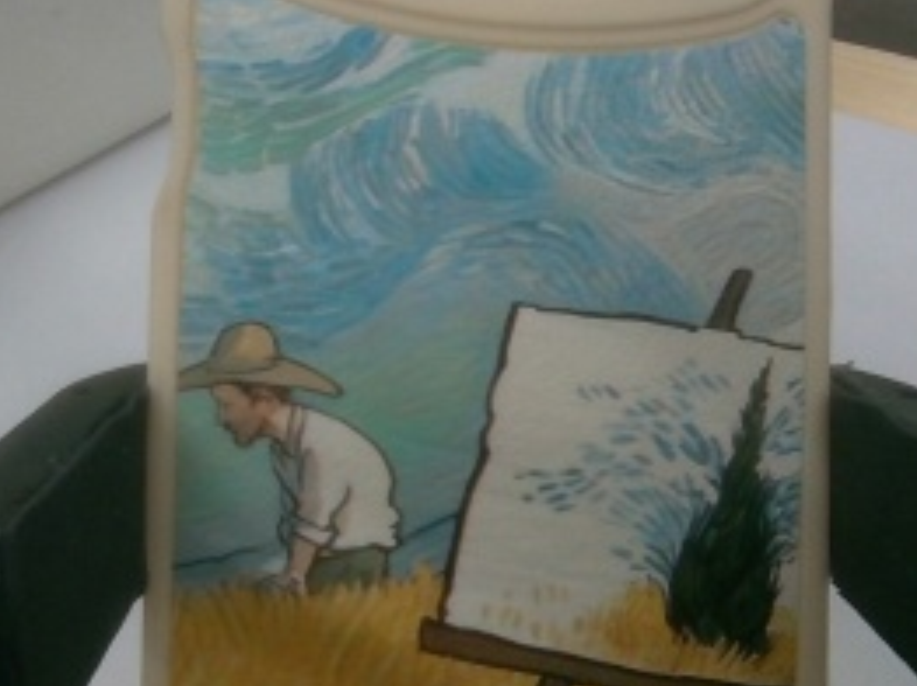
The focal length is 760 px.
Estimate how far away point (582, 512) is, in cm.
7.5
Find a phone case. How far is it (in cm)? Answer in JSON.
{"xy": [491, 327], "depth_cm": 7.6}
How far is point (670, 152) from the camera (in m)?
0.077
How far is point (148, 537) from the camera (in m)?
0.081
